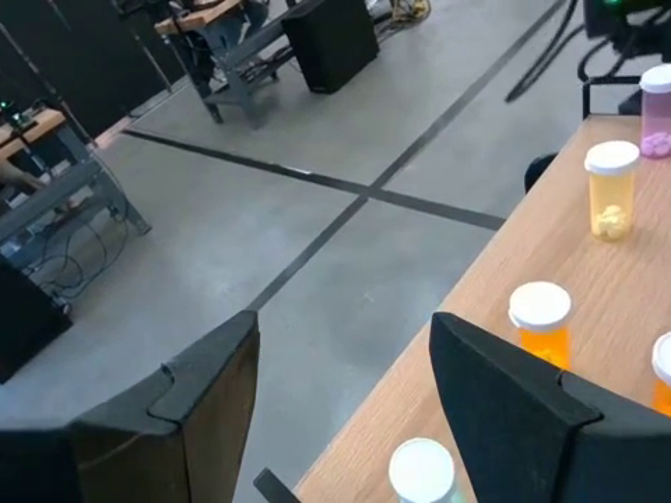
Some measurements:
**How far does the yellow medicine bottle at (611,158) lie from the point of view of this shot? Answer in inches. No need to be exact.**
10

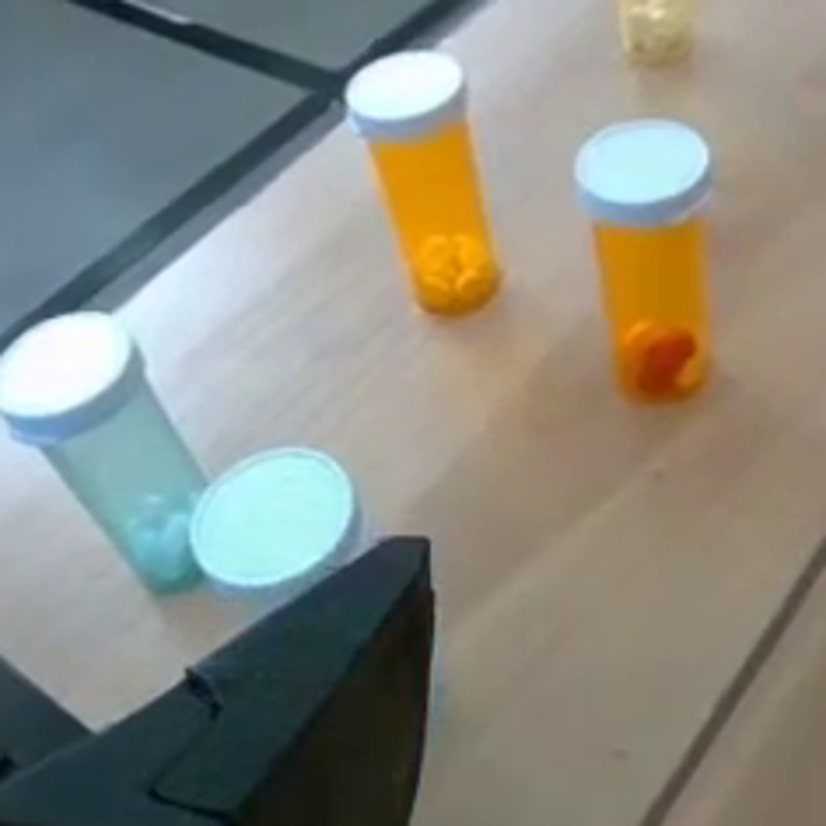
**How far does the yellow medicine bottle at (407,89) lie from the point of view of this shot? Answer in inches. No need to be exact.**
10

